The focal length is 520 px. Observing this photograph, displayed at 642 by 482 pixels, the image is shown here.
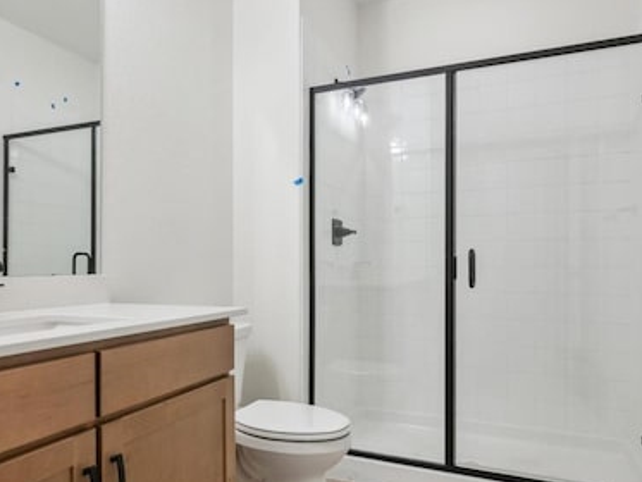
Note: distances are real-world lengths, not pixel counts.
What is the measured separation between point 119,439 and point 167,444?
16 cm

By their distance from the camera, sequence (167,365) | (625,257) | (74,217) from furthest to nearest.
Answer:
(625,257)
(74,217)
(167,365)

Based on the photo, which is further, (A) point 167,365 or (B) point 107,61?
(B) point 107,61

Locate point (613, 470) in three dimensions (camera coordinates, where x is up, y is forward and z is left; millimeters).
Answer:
(-912, 2051, -1153)

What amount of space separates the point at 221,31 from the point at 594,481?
2445 millimetres

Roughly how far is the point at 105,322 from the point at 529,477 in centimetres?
175

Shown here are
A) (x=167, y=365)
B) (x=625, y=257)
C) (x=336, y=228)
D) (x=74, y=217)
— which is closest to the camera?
(x=167, y=365)

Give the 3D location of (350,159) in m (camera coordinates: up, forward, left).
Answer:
(0.41, 2.66, -0.14)

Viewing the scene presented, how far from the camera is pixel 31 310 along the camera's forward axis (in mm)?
1401

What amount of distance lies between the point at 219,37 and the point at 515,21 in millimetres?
1643

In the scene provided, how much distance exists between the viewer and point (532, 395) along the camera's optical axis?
246 cm

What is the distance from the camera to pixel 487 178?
7.99 ft

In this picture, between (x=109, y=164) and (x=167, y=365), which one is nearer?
(x=167, y=365)

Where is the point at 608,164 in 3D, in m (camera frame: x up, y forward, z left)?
(0.32, 2.25, -1.20)

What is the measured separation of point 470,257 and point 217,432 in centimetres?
145

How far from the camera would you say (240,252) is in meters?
2.43

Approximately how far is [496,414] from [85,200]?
6.63 feet

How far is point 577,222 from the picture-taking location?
2327 mm

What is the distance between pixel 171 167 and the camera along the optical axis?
2.02 meters

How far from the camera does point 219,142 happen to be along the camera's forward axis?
92.7 inches

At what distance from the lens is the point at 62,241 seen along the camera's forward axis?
1.56m

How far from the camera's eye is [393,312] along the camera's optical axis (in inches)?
104
